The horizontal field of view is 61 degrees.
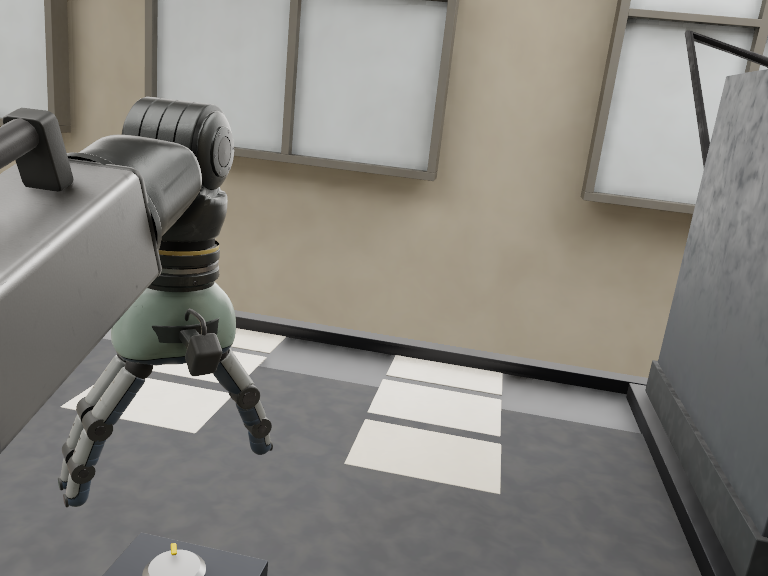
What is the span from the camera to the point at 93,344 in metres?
0.328

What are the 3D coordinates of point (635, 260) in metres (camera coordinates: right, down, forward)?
(0.960, -0.105, 2.478)

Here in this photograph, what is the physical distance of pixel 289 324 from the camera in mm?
1747

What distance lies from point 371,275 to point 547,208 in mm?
750

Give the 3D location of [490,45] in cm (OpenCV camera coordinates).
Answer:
(39.0, -88.8, 237.7)

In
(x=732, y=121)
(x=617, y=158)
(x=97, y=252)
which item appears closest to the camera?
(x=97, y=252)

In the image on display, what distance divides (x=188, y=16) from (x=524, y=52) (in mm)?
1263

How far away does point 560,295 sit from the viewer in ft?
8.415

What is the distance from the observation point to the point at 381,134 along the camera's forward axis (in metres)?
2.433

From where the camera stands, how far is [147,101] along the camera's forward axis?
43.5cm

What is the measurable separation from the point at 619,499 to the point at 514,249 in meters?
1.499

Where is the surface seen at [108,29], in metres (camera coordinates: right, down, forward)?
(-1.113, -1.044, 2.624)

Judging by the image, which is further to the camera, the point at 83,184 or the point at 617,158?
the point at 617,158

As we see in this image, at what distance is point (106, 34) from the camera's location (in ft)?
8.630

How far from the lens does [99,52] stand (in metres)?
2.655

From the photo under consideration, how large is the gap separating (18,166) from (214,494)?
82.6 cm

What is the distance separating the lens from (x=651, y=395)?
149.0 cm

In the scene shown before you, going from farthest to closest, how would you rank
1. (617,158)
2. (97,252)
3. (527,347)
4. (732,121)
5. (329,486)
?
(527,347) > (617,158) > (732,121) > (329,486) > (97,252)

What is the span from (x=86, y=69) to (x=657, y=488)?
2.614 m

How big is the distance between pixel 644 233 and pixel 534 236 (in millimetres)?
404

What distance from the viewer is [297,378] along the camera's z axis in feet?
4.899

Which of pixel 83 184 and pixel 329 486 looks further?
pixel 329 486

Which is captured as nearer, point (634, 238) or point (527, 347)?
point (634, 238)
